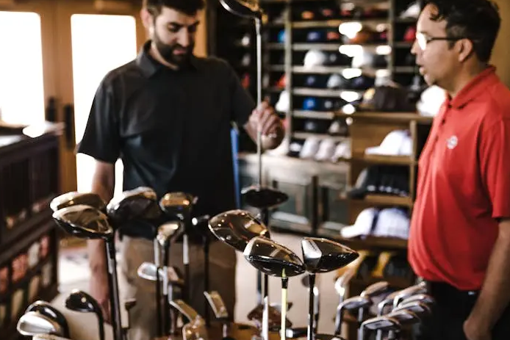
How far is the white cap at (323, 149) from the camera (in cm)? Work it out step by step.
Edge pixels: (330, 137), (321, 160)
Real size ≈ 23.8 cm
Size in the image = √((330 − 321)² + (160 − 137)²) = 25 px
Focal length ≈ 700 px
Distance = focal length × real size ÷ size in the image = 700 × 23.8 ÷ 25 = 666.4 cm
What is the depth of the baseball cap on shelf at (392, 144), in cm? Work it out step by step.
Edge pixels: (366, 149), (412, 149)
Real size ≈ 25.1 cm
Size in the image = 412 − 366 = 46 px
Distance = focal length × real size ÷ size in the image = 700 × 25.1 ÷ 46 = 382.0 cm
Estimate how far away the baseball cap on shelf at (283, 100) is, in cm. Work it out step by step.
Edge pixels: (286, 90), (280, 112)
Real size ≈ 23.7 cm
Size in the image = √((286 − 280)² + (112 − 90)²) = 23 px
Distance = focal length × real size ÷ size in the image = 700 × 23.7 ÷ 23 = 721.3 cm
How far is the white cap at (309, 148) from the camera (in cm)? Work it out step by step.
Edge pixels: (315, 135), (305, 159)
Real size ≈ 25.1 cm
Size in the image = √((315 − 305)² + (159 − 135)²) = 26 px
Distance = focal length × real size ÷ size in the image = 700 × 25.1 ÷ 26 = 675.8 cm
